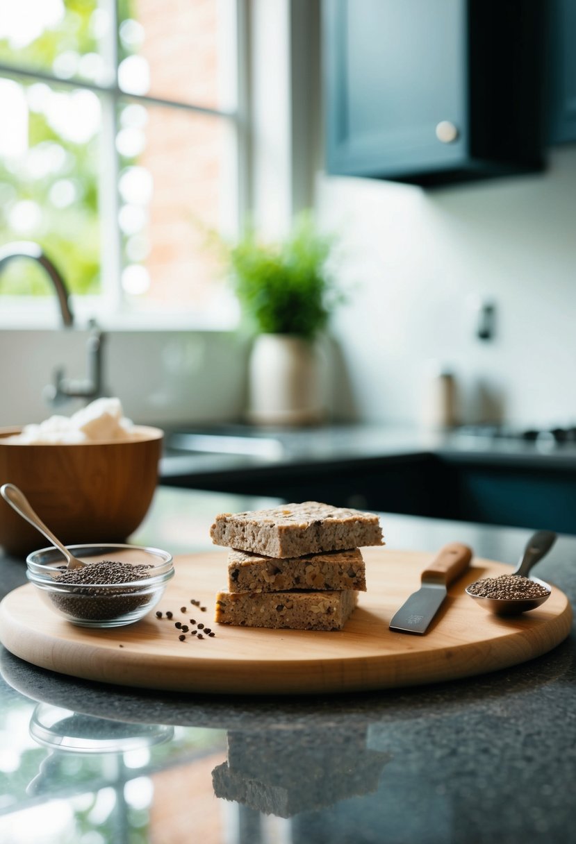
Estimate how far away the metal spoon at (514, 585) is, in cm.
86.0
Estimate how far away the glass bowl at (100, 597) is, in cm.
82.0
